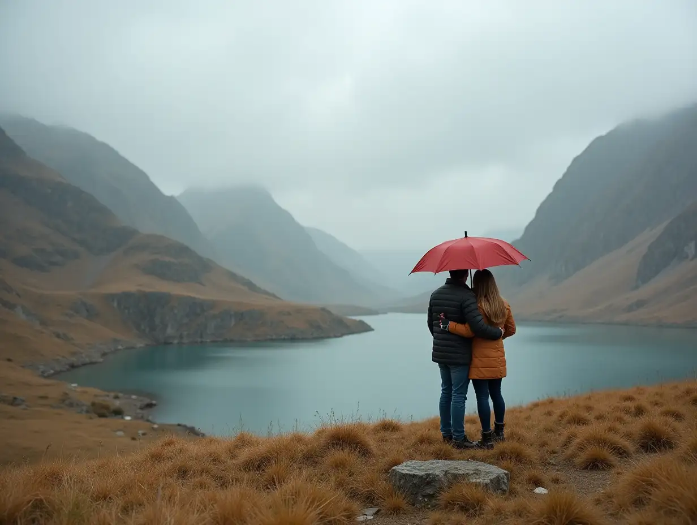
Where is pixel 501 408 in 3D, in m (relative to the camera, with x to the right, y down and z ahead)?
(2.29, 2.18, 7.29)

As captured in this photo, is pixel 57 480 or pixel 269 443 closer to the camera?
pixel 57 480

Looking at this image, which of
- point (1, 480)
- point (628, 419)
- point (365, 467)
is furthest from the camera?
point (628, 419)

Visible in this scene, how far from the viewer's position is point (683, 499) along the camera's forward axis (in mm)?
3986

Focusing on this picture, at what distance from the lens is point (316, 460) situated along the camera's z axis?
6.75 metres

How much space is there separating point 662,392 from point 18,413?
37860mm

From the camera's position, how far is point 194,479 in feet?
20.3

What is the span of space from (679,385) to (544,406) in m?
3.33

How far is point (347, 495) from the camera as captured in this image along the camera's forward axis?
18.4ft

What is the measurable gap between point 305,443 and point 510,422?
448 centimetres

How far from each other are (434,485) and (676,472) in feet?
7.66

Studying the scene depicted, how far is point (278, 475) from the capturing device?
19.9 ft

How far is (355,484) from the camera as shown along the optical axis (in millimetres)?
5883

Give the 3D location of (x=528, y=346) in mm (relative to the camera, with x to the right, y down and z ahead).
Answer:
(28329, 13208, 76688)

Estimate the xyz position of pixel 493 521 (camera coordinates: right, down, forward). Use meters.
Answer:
(1.39, 2.49, 4.69)

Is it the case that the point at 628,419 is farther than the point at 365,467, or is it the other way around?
the point at 628,419

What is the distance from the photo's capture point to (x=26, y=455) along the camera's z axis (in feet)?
76.9

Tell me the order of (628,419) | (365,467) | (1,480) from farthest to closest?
(628,419) > (365,467) > (1,480)

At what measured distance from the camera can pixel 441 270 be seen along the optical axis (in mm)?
6859

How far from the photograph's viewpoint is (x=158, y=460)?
7.43 meters

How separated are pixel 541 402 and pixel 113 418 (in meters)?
34.4

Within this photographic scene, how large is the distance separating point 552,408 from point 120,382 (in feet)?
192

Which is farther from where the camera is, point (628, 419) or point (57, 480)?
point (628, 419)
